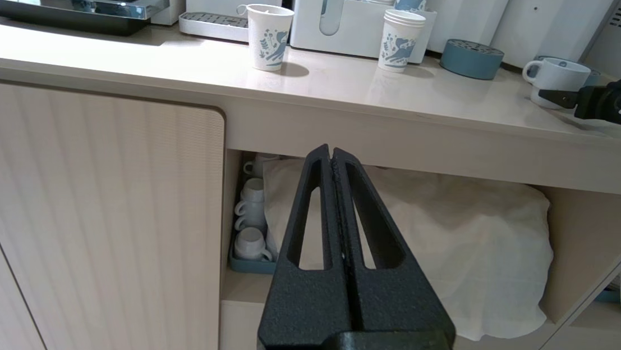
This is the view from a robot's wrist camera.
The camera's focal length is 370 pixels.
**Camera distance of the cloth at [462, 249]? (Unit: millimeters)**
848mm or so.

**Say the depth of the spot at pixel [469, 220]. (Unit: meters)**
Close to 0.846m.

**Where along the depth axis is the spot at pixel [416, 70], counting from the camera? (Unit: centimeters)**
74.8cm, roughly.

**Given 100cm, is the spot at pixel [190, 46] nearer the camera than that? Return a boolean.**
true

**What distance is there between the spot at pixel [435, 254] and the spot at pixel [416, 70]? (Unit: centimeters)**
Just about 41.1cm.

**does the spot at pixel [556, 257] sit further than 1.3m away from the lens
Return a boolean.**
false

